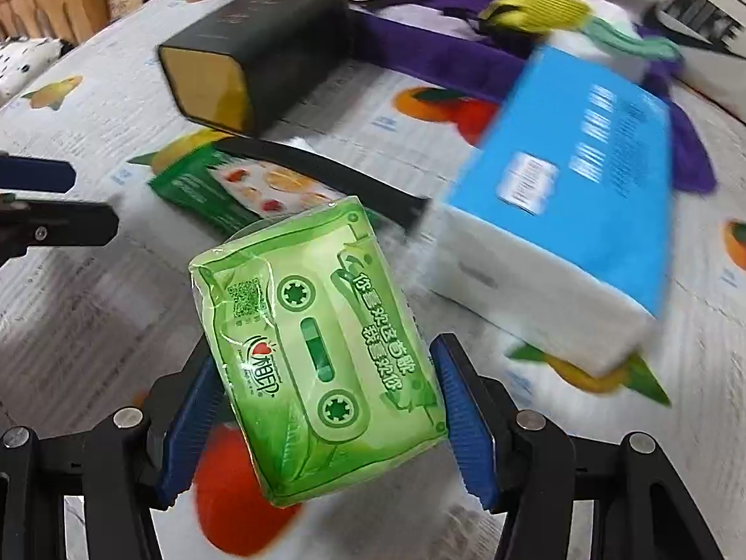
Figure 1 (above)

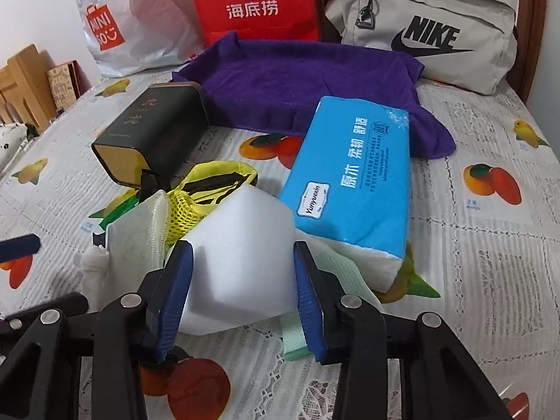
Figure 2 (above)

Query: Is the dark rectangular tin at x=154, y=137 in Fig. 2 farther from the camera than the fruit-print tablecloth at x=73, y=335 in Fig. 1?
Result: Yes.
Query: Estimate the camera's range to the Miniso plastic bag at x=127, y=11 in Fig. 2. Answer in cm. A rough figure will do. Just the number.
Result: 40
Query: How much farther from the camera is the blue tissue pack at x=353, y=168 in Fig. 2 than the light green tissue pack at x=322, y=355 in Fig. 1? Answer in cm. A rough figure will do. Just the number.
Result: 8
